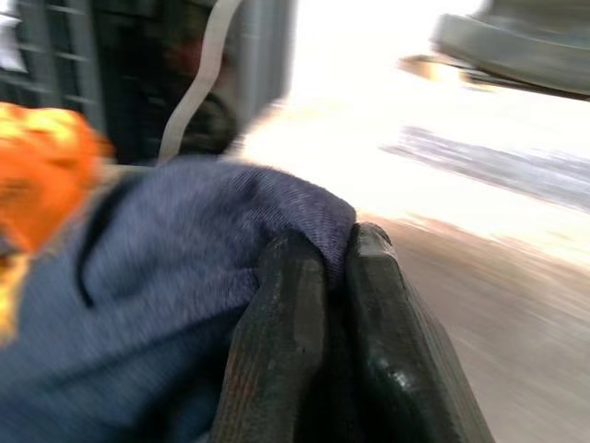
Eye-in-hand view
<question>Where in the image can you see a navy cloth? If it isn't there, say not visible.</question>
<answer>158,277</answer>
